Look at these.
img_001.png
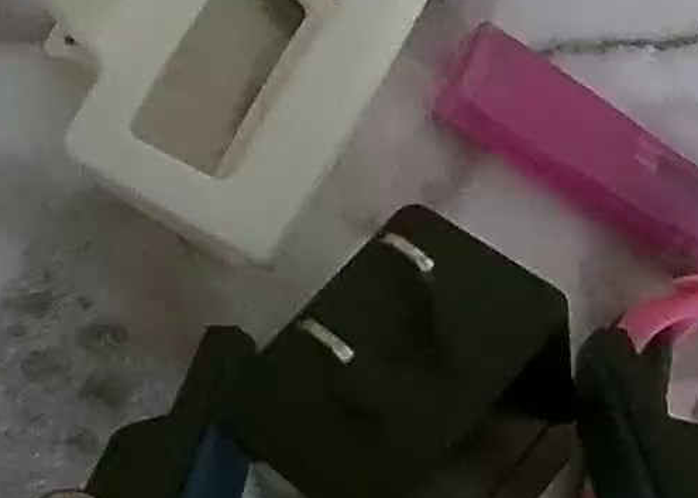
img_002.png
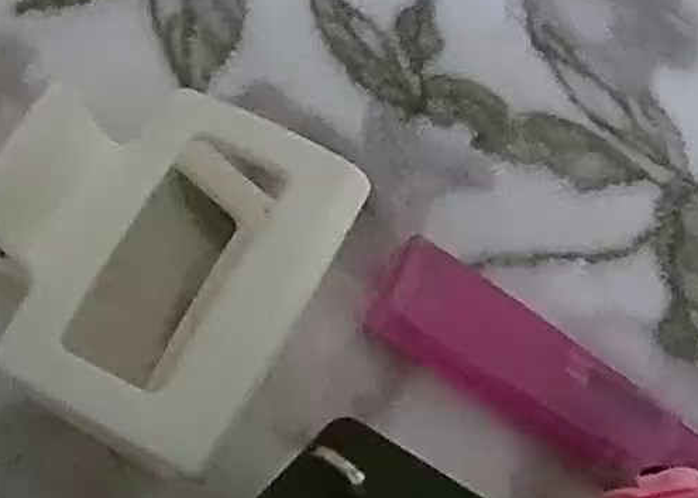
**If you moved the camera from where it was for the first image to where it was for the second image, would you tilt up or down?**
up

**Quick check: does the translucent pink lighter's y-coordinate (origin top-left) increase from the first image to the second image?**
yes

